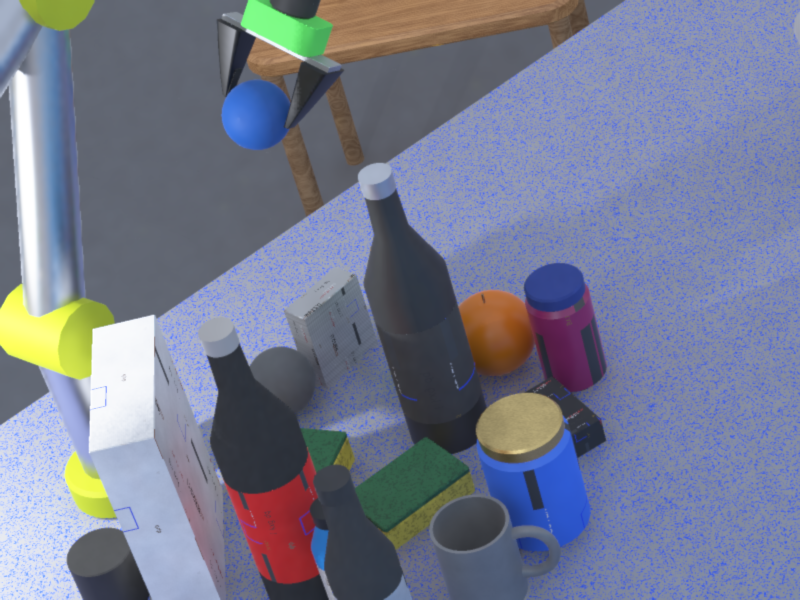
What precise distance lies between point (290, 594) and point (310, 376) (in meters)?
0.269

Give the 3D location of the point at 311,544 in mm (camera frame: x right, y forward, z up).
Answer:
(-75, 2036, -206)

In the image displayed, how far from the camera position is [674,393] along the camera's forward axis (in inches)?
87.40

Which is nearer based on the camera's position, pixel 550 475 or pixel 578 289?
pixel 550 475

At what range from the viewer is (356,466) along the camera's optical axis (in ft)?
7.363

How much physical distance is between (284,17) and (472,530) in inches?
20.16

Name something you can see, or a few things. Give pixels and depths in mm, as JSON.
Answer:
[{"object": "ball", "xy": [286, 375], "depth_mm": 2279}, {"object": "box", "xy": [156, 463], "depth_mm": 2017}]

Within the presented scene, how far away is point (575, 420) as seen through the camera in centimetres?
218.0

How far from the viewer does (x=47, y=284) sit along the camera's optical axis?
6.991 feet

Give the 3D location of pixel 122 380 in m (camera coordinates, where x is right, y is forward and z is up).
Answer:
(-0.237, 2.066, -0.069)

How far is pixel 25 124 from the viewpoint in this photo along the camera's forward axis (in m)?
2.076

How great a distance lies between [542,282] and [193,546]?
15.83 inches

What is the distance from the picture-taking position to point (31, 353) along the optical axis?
215.6cm

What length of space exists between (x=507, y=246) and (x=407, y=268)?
35.6 centimetres

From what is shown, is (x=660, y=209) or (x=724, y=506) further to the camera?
(x=660, y=209)

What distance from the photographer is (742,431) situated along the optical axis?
7.091 ft

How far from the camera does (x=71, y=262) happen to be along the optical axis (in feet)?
6.995

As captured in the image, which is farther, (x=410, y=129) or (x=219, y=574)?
(x=410, y=129)
